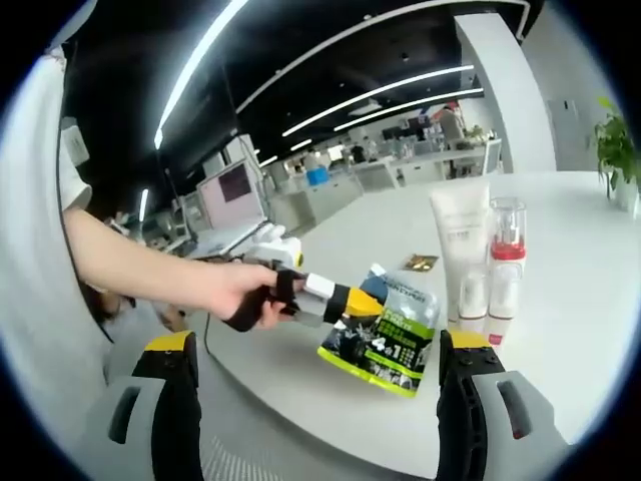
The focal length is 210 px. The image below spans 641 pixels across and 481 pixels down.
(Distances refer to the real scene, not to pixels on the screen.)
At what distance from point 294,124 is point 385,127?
6.864 feet

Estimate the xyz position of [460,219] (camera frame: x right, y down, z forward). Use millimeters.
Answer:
(130, -19, 161)

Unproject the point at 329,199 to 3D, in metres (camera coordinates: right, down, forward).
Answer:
(0.165, -0.583, 2.965)

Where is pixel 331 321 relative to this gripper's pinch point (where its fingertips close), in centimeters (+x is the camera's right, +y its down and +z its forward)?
(0.6, 4.3, 12.0)

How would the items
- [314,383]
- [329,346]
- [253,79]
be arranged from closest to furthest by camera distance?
[329,346]
[314,383]
[253,79]

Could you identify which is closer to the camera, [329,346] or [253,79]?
[329,346]

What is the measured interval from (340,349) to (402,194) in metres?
0.936

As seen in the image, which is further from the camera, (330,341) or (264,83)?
(264,83)

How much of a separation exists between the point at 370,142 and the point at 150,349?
17.058ft

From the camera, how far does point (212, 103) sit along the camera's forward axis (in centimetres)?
53.0

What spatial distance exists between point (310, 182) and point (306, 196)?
0.239 metres

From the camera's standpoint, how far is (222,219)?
33.62 inches

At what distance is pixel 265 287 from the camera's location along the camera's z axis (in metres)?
0.252

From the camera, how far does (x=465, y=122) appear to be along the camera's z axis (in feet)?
11.393

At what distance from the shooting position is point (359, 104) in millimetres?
4082

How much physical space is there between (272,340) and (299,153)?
16.962 ft

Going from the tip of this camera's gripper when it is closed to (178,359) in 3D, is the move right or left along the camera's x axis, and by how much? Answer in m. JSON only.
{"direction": "left", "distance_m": 0.073}

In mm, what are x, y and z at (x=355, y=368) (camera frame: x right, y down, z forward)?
(39, 133, 191)

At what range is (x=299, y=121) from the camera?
14.081 ft

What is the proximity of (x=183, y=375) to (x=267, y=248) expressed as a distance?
213 millimetres

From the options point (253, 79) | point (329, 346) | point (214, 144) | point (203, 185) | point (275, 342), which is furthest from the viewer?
point (253, 79)

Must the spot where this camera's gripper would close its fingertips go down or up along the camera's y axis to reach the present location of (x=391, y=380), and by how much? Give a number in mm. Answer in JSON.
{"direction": "down", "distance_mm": 90}

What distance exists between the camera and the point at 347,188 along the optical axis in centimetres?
271.1

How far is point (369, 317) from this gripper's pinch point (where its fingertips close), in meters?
0.121

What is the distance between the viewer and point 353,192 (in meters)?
2.678

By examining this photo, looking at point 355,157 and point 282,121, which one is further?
point 355,157

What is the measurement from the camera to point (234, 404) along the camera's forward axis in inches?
8.59
